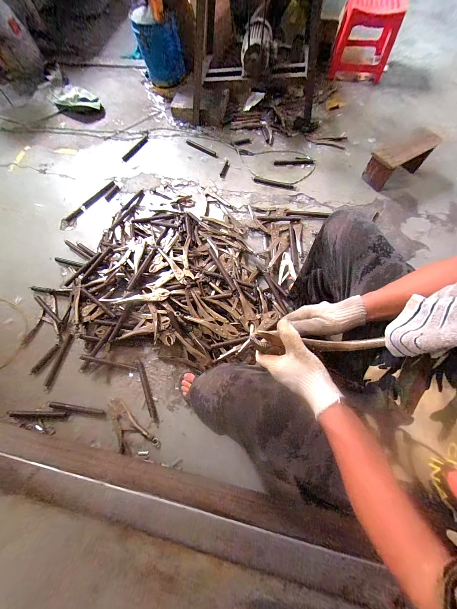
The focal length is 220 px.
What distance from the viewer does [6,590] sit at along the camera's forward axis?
0.296 meters

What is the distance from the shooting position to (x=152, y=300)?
0.818m

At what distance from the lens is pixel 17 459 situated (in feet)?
1.683

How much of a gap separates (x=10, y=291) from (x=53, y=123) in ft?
3.750

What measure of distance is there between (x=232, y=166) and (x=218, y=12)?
1.181 meters

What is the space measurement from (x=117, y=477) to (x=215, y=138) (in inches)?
60.62

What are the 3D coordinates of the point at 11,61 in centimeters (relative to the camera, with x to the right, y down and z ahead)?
(-148.1, -166.1, 151.4)

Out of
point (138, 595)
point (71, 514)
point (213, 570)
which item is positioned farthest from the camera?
point (71, 514)

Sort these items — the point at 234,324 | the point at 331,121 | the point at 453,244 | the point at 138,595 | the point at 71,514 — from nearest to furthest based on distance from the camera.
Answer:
the point at 138,595 → the point at 71,514 → the point at 234,324 → the point at 453,244 → the point at 331,121

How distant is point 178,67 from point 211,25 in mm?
262

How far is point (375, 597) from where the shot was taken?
0.401 m

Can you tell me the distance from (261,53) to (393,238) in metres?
1.104

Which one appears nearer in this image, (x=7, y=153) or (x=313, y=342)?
(x=313, y=342)

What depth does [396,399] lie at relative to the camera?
292 millimetres

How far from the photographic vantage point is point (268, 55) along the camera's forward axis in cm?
110.1

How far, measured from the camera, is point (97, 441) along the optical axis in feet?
2.463

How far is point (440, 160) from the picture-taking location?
3.600 feet

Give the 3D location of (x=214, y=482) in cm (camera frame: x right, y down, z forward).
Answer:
(-3.9, 48.9, 60.9)

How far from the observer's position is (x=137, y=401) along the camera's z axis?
0.798 meters

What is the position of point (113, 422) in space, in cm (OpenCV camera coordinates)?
(-39.6, 40.9, 76.6)

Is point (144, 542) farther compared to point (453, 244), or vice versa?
point (453, 244)

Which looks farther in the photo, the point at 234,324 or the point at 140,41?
the point at 140,41

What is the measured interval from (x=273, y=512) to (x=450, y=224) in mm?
1306
